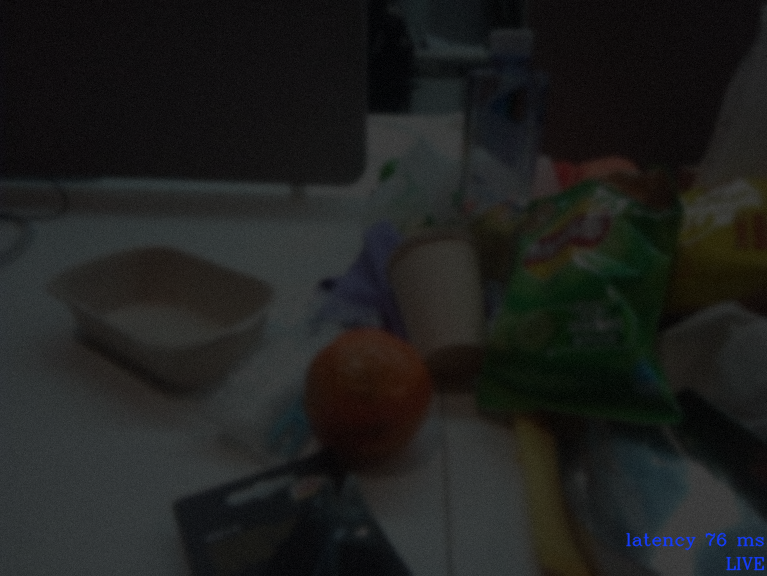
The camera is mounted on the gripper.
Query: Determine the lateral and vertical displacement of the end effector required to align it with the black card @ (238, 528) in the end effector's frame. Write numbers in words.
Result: Left by seven centimetres, down by sixteen centimetres
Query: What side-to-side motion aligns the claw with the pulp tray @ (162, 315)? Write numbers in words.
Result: Left by twenty centimetres
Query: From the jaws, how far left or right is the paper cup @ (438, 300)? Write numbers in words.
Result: Right by four centimetres
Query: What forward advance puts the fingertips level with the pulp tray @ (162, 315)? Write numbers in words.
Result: Thirty-four centimetres
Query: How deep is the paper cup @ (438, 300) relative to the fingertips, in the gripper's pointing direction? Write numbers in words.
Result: Twenty-seven centimetres
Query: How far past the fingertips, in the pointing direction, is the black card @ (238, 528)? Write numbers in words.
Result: Eleven centimetres
